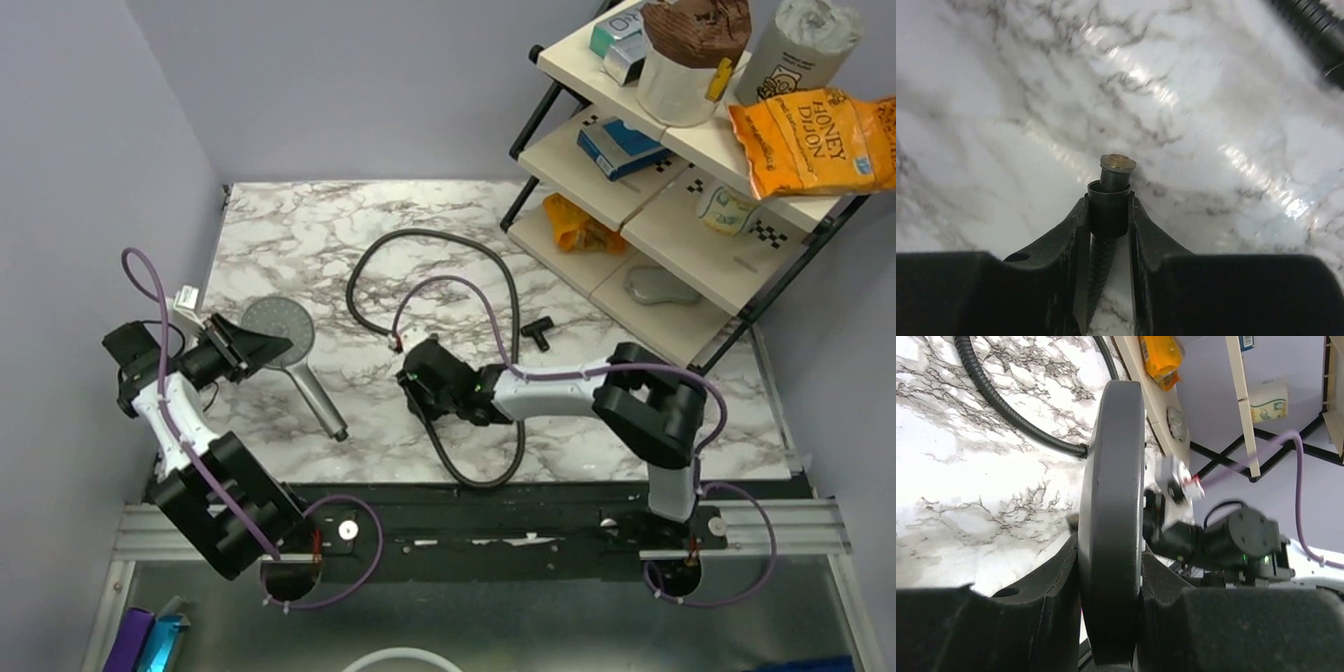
the dark end nut at [1108, 210] from gripper fingertips - 1.0 centimetres.
